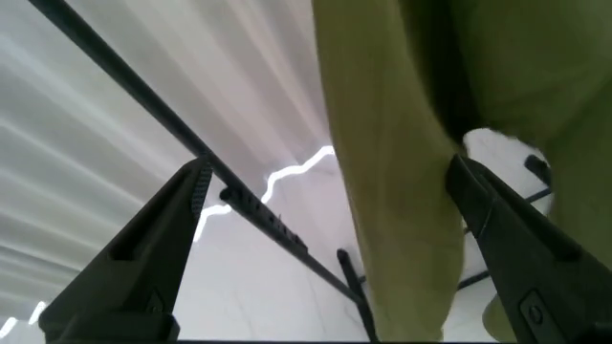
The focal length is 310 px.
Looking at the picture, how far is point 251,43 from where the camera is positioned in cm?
100.6

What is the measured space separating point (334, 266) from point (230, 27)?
88.4cm

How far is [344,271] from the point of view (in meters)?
1.081

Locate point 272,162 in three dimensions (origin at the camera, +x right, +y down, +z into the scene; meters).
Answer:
(-0.145, -0.054, 1.422)

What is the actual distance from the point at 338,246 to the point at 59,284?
1.319 metres

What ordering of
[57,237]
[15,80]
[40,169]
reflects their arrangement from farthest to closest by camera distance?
[57,237]
[40,169]
[15,80]

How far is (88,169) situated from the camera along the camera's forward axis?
43.73 inches

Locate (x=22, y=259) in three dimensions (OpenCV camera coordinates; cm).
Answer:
(-115.6, 34.7, 126.0)

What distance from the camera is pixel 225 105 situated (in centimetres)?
114.3

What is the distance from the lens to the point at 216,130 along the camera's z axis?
1.189 meters

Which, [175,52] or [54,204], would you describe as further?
[54,204]

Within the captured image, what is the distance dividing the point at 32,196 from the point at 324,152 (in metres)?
1.137

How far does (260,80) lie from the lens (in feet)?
3.639

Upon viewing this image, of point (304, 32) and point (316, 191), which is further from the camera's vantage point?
point (316, 191)

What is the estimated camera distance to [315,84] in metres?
1.175

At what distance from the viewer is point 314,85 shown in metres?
1.175

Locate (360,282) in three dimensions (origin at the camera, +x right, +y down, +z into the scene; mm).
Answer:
(193, 370, 1062)

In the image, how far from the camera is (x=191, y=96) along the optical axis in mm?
1071

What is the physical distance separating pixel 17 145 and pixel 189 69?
0.594 meters

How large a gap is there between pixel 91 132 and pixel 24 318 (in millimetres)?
1256

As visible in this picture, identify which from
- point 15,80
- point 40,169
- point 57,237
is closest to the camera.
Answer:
point 15,80

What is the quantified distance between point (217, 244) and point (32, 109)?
832mm

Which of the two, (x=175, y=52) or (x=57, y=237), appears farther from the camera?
(x=57, y=237)
